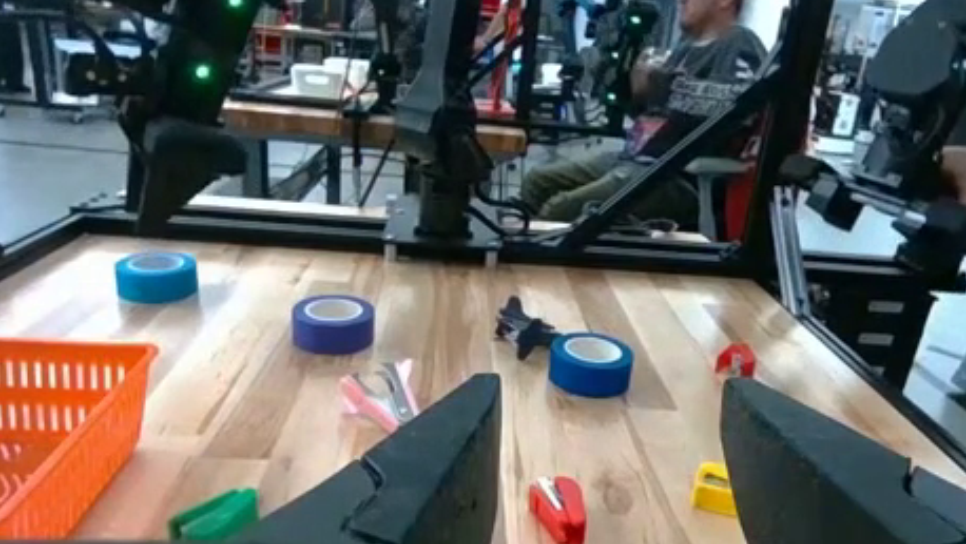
Input: Is the gripper going to be short of the blue tape roll seen at [589, 357] even after moving 80 cm in the direction it points?
Output: no
Input: Should the TCP slide left or right to align with the orange basket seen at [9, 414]?
Output: left
Input: From the camera, how far is the orange basket?
Output: ~37.4 cm
